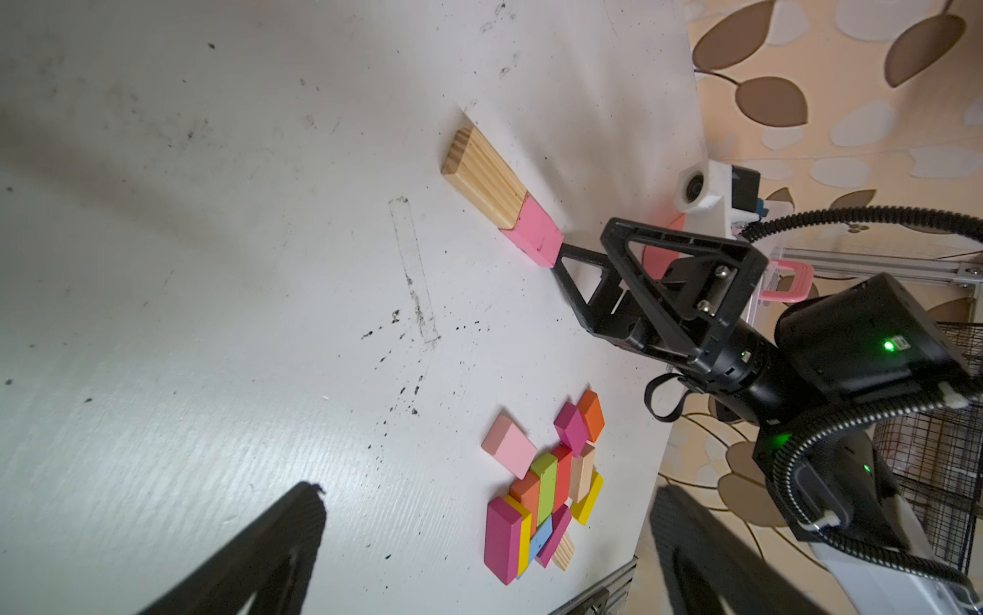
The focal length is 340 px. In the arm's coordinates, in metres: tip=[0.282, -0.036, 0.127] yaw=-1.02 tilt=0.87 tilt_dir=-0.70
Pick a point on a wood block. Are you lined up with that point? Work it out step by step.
Wood block: pixel (476, 169)
Going straight down, the gripper lands at: (316, 378)
Error right in the image ~ 0.093 m
Error up in the image ~ 0.099 m
Image right, in the arm's axes = (cos(yaw), sin(yaw)) = (cos(-1.02), sin(-1.02)) = (0.523, -0.852)
Image up, in the arm's axes = (-sin(yaw), cos(yaw)) = (0.852, 0.523)
Move = error right * image right + error up * image up = 0.093 * (0.523, -0.852) + 0.099 * (0.852, 0.523) = (0.133, -0.027) m
Goal = tip + move = (0.282, -0.036) + (0.133, -0.027) = (0.415, -0.063) m
Length of the move = sqrt(0.133**2 + (-0.027)**2) = 0.136 m
Lined up (within 0.02 m)? 0.136 >= 0.02, so no
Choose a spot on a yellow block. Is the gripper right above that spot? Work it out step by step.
Yellow block: pixel (581, 509)
Going straight down, the gripper lands at: (316, 378)
Error right in the image ~ 0.287 m
Error up in the image ~ -0.256 m
Image right, in the arm's axes = (cos(yaw), sin(yaw)) = (cos(-1.02), sin(-1.02)) = (0.523, -0.852)
Image up, in the arm's axes = (-sin(yaw), cos(yaw)) = (0.852, 0.523)
Move = error right * image right + error up * image up = 0.287 * (0.523, -0.852) + (-0.256) * (0.852, 0.523) = (-0.068, -0.378) m
Goal = tip + move = (0.282, -0.036) + (-0.068, -0.378) = (0.214, -0.414) m
Length of the move = sqrt((-0.068)**2 + (-0.378)**2) = 0.384 m
Lined up (within 0.02 m)? 0.384 >= 0.02, so no
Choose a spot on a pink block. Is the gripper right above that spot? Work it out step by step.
Pink block: pixel (537, 236)
Going straight down, the gripper lands at: (316, 378)
Error right in the image ~ 0.157 m
Error up in the image ~ 0.062 m
Image right, in the arm's axes = (cos(yaw), sin(yaw)) = (cos(-1.02), sin(-1.02)) = (0.523, -0.852)
Image up, in the arm's axes = (-sin(yaw), cos(yaw)) = (0.852, 0.523)
Move = error right * image right + error up * image up = 0.157 * (0.523, -0.852) + 0.062 * (0.852, 0.523) = (0.135, -0.101) m
Goal = tip + move = (0.282, -0.036) + (0.135, -0.101) = (0.417, -0.137) m
Length of the move = sqrt(0.135**2 + (-0.101)**2) = 0.169 m
Lined up (within 0.02 m)? 0.169 >= 0.02, so no
